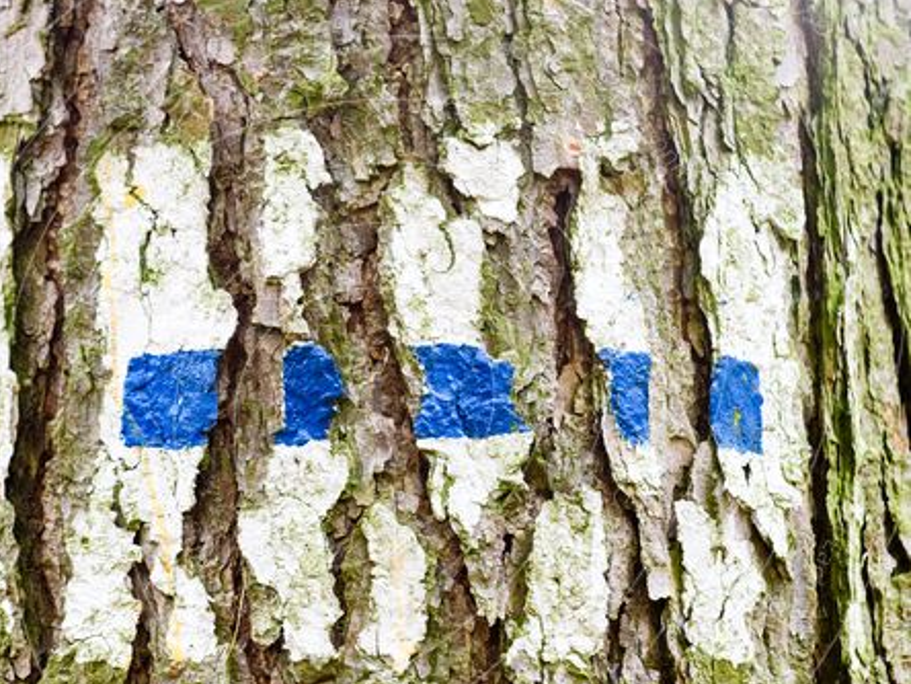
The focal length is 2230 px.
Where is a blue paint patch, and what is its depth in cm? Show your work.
Location: (464, 393)
Edge pixels: (415, 350), (528, 432)
Span in the image = √((528 - 415)² + (432 - 350)²) = 140 px
Actual span ≈ 3.2 cm
Depth = focal length · actual span / span in the image = 2230 · 3.2 / 140 = 51.0 cm
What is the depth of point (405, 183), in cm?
51.5
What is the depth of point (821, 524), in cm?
54.1
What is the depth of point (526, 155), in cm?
52.0
